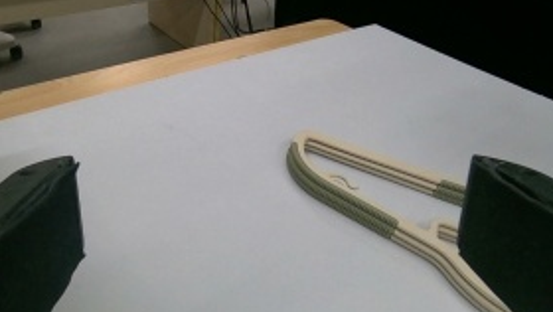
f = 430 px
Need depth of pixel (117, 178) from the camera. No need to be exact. Somewhere near 357 millimetres.
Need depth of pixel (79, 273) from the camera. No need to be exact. Somewhere near 277 millimetres.
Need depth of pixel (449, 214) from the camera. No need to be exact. Somewhere near 382 millimetres.
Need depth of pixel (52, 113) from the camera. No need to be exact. Somewhere near 418 millimetres.
